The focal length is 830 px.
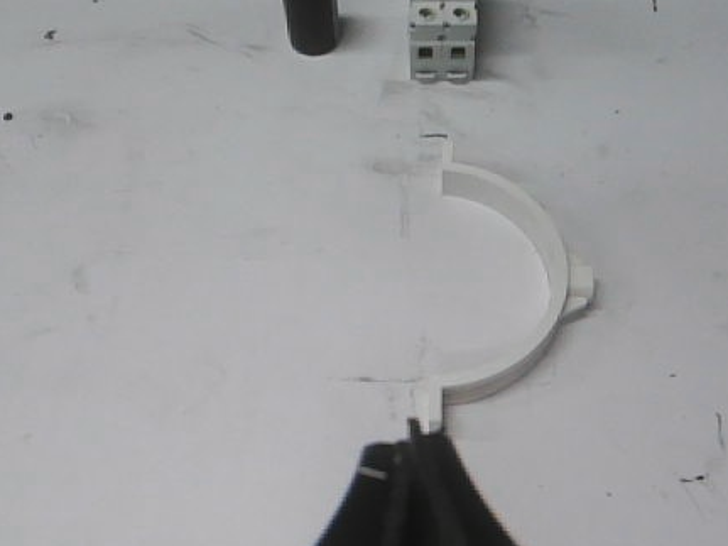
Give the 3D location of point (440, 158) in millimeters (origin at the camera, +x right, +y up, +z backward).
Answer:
(40, 60, -435)

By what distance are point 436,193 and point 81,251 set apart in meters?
0.178

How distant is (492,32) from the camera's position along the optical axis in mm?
479

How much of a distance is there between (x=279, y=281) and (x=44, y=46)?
0.717 feet

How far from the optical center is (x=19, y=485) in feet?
1.165

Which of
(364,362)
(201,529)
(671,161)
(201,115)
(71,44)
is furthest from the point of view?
(71,44)

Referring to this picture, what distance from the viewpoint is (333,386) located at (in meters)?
0.370

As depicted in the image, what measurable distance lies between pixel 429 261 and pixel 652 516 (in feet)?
0.495

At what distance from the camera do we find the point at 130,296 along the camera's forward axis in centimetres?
40.1

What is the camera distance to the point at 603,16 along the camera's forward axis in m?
0.481

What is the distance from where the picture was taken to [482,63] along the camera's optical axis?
0.467 metres

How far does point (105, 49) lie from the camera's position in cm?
49.0

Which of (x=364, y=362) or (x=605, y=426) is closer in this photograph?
(x=605, y=426)

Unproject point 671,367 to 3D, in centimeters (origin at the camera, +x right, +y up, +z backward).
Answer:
(13.6, -4.2, -36.4)

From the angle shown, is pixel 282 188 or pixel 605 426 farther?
pixel 282 188

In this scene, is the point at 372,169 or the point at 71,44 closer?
the point at 372,169

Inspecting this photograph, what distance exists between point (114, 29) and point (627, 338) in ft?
1.117

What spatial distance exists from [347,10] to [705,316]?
269 mm

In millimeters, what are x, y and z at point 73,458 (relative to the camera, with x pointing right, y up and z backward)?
(-123, -79, -360)

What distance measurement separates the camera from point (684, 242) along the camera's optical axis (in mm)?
397

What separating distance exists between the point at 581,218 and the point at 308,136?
0.493 feet

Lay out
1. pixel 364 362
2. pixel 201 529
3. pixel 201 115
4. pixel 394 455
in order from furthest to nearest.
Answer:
pixel 201 115 → pixel 364 362 → pixel 201 529 → pixel 394 455

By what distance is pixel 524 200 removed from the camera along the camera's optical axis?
1.290ft
